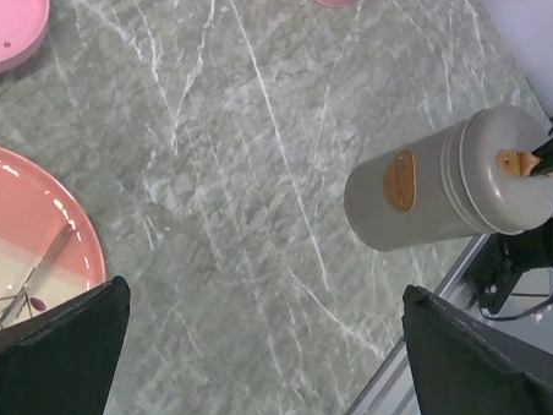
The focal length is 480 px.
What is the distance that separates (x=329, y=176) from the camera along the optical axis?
515 mm

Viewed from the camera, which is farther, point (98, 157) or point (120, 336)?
point (98, 157)

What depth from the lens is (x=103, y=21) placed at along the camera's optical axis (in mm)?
426

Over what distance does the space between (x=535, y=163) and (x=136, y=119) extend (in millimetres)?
330

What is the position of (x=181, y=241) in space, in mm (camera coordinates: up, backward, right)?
(-30, -421, -83)

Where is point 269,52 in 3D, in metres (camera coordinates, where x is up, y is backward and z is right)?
(0.161, -0.508, -0.007)

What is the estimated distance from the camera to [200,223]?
43.3 cm

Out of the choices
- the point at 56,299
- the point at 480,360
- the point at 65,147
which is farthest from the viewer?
the point at 65,147

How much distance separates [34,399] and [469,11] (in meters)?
0.755

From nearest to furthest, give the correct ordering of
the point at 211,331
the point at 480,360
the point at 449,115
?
the point at 480,360
the point at 211,331
the point at 449,115

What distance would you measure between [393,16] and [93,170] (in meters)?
0.422

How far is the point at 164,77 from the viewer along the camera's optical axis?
0.444m

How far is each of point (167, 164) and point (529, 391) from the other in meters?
0.387

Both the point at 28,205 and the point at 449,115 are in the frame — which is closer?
the point at 28,205

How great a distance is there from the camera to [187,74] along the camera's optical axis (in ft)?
1.497

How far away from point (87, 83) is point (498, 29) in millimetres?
605

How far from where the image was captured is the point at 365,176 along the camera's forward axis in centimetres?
49.8

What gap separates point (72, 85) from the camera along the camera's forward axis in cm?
40.3

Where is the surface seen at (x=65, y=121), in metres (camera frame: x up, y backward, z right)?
(0.069, -0.394, -0.171)

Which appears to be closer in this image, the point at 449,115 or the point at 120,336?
the point at 120,336

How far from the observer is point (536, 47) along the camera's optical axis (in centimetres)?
74.4

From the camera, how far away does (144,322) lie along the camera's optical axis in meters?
0.393

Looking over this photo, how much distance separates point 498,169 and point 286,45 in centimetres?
26.1
